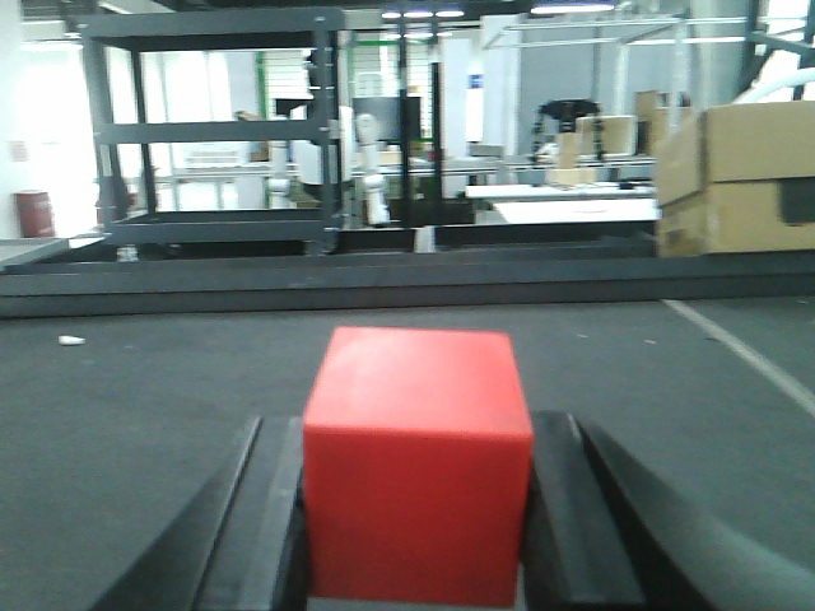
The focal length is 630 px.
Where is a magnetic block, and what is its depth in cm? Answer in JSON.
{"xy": [417, 429], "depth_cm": 8.6}
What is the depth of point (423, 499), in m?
0.091
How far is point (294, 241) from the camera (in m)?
1.946
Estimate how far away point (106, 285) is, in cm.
116.7
